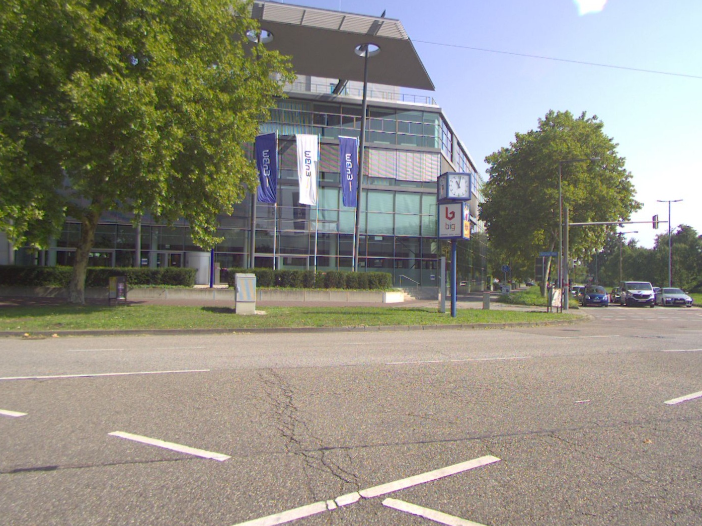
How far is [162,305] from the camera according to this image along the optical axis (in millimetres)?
18828

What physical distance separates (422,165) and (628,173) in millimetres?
16765

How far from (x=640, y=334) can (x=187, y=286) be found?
2214 cm

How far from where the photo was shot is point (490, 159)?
43322 mm

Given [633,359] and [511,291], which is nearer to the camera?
[633,359]

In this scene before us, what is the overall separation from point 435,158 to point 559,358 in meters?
38.8

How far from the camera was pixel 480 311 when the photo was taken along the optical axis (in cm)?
2050

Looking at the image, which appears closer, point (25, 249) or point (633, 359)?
point (633, 359)

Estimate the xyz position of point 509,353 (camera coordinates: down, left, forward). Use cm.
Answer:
(165, -298, 947)

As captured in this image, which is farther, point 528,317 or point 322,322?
point 528,317

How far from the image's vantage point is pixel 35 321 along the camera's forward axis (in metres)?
13.6

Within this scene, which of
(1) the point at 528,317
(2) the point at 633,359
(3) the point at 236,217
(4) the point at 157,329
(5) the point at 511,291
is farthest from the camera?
(3) the point at 236,217

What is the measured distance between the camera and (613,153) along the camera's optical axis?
41.2m

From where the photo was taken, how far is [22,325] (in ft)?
42.2

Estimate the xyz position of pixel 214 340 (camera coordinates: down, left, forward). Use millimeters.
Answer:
(1718, 3165, 11388)

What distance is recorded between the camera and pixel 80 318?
1418 cm

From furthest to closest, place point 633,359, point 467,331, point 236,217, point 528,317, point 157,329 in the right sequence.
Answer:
point 236,217
point 528,317
point 467,331
point 157,329
point 633,359

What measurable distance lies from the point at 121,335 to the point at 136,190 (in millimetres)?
5474

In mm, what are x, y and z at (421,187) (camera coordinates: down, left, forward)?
(-6669, -6455, 45462)

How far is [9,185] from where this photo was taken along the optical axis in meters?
14.6

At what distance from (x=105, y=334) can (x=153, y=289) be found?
15.3m

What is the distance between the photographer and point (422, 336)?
40.9 ft

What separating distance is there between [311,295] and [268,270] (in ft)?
10.2
